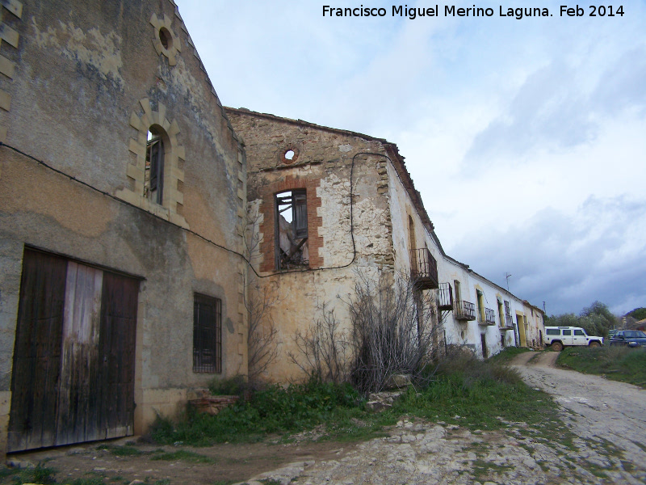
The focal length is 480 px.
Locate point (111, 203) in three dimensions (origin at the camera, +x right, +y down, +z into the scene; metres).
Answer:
(-2.86, -0.53, 6.48)

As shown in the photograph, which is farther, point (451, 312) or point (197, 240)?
point (451, 312)

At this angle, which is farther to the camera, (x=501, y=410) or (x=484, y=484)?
(x=501, y=410)

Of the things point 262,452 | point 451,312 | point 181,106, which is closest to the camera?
point 262,452

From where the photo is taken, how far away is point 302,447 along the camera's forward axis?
6.23 m

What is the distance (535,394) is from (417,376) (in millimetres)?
2955

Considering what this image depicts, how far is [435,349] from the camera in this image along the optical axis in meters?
10.8

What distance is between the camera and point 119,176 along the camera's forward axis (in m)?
6.74

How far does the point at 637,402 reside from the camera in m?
10.1

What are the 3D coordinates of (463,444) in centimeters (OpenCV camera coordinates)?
(171, 245, 582)

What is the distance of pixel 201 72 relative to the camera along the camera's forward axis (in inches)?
371

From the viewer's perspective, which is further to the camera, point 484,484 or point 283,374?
point 283,374

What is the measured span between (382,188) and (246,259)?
347 cm

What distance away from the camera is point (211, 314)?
8.63 meters

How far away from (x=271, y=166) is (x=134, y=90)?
491 centimetres

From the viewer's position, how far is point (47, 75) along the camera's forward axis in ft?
19.1

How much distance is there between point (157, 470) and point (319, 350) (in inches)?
225

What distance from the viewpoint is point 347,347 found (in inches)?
401

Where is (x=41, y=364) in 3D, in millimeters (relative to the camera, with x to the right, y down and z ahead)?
(-3125, 1350, 5336)

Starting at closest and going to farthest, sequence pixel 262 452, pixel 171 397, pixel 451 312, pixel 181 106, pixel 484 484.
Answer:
pixel 484 484 < pixel 262 452 < pixel 171 397 < pixel 181 106 < pixel 451 312

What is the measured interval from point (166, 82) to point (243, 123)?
4.32m

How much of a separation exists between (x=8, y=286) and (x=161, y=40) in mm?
5267

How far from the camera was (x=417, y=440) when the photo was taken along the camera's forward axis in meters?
6.06
